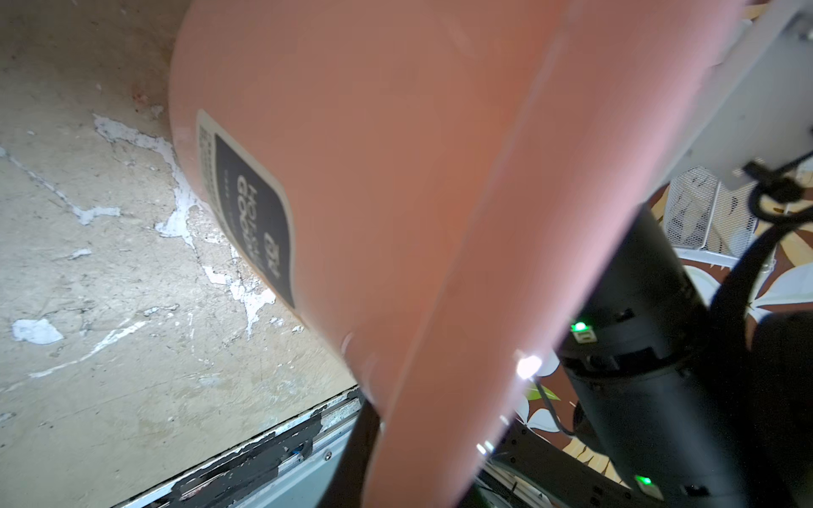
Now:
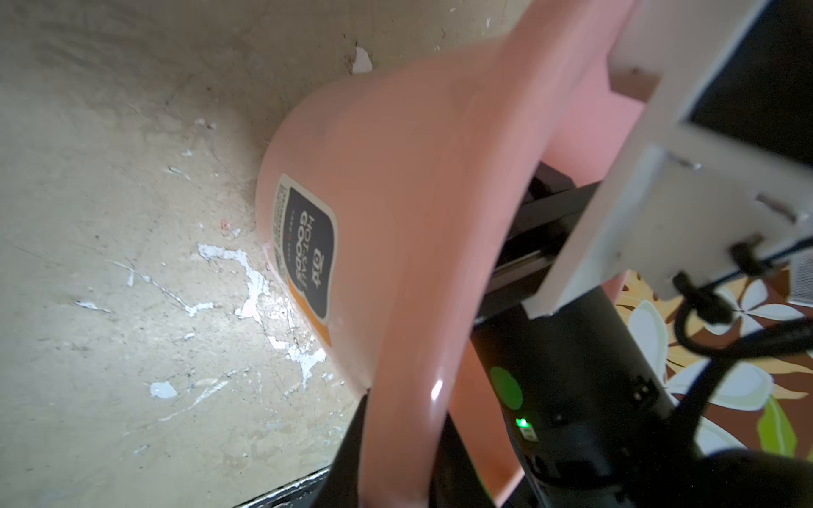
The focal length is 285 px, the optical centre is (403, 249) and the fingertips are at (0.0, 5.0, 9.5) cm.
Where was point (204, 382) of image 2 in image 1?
[107, 323]
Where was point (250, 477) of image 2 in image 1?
[177, 446]
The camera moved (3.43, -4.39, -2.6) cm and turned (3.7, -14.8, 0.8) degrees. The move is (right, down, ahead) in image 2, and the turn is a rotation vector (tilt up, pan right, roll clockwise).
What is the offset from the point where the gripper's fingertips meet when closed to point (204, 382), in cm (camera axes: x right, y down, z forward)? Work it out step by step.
Match in image 1: (107, 323)
Lens distortion: small, but non-square pixels can throw off triangulation
Depth ≈ 21.8 cm
Right of the camera ≈ -15.3 cm
Down from the camera ≈ 9.6 cm
Offset = (right, down, depth) - fingertips = (-15.3, 9.6, 21.8) - (0.0, 5.0, 9.5) = (-15.3, 4.6, 12.3) cm
If I closed now, would that point be between the fingertips? no
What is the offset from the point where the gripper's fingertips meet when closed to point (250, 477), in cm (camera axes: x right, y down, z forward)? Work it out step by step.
Match in image 1: (177, 446)
Lens distortion: small, but non-square pixels can throw off triangulation
Depth ≈ 26.1 cm
Right of the camera ≈ -14.1 cm
Down from the camera ≈ 19.6 cm
Offset = (right, down, depth) - fingertips = (-14.1, 19.6, 26.1) - (0.0, 5.0, 9.5) = (-14.1, 14.6, 16.6) cm
If I closed now, would that point be between the fingertips? no
